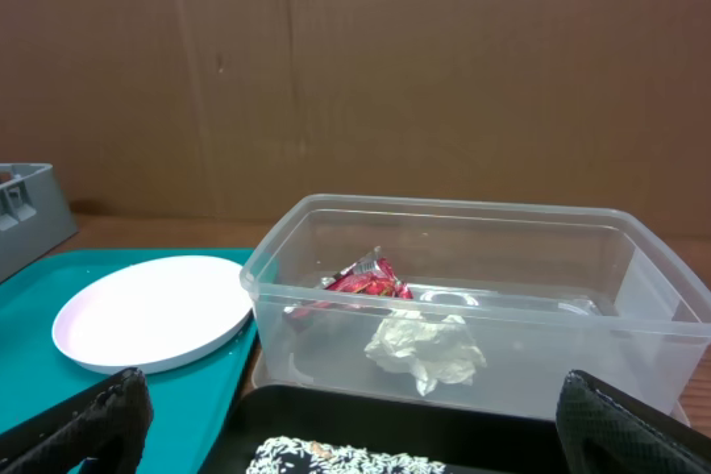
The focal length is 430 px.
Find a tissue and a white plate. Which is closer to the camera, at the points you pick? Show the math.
Tissue: at (427, 349), depth ≈ 29.6 cm
White plate: at (163, 310), depth ≈ 43.3 cm
Depths: 29.6 < 43.3
Closer: tissue
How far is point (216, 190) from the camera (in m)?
0.651
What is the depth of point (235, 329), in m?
0.382
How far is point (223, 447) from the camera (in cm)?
25.5
